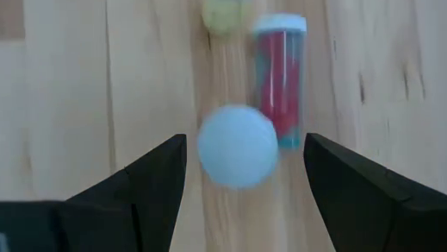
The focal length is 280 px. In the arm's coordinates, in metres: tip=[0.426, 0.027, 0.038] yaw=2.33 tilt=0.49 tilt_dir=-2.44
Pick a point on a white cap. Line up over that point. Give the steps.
White cap: at (237, 146)
Spot straight below the gripper: (247, 145)
Error right in the image: about -0.006 m
Error up in the image: about 0.000 m
Image right, in the arm's axes = (cos(yaw), sin(yaw)) = (cos(2.33), sin(2.33)) = (-0.688, 0.725)
Image up, in the arm's axes = (-sin(yaw), cos(yaw)) = (-0.725, -0.688)
Move = error right * image right + error up * image up = -0.006 * (-0.688, 0.725) + 0.000 * (-0.725, -0.688) = (0.004, -0.004) m
Goal = tip + move = (0.426, 0.027) + (0.004, -0.004) = (0.430, 0.023) m
Length of the move = sqrt(0.004^2 + (-0.004)^2) = 0.006 m
Lined up already (within 0.02 m)? 0.006 < 0.02, so yes
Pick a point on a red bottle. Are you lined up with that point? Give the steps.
Red bottle: at (280, 80)
Spot straight below the gripper: (247, 145)
Error right in the image: about 0.019 m
Error up in the image: about 0.030 m
Image right, in the arm's axes = (cos(yaw), sin(yaw)) = (cos(2.33), sin(2.33)) = (-0.688, 0.725)
Image up, in the arm's axes = (-sin(yaw), cos(yaw)) = (-0.725, -0.688)
Move = error right * image right + error up * image up = 0.019 * (-0.688, 0.725) + 0.030 * (-0.725, -0.688) = (-0.035, -0.007) m
Goal = tip + move = (0.426, 0.027) + (-0.035, -0.007) = (0.391, 0.020) m
Length of the move = sqrt((-0.035)^2 + (-0.007)^2) = 0.036 m
Lined up (within 0.02 m)? 0.036 >= 0.02, so no
